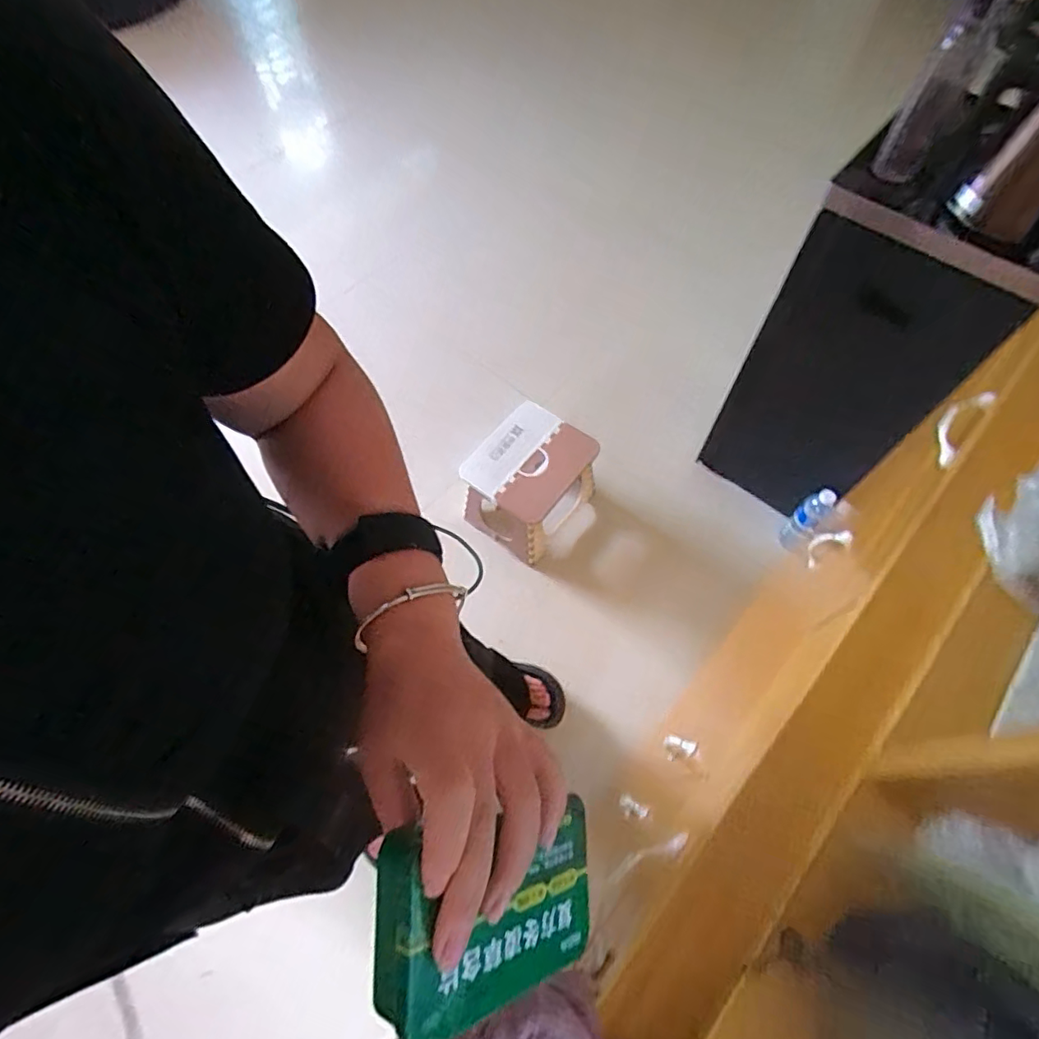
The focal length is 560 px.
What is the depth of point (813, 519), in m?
1.336
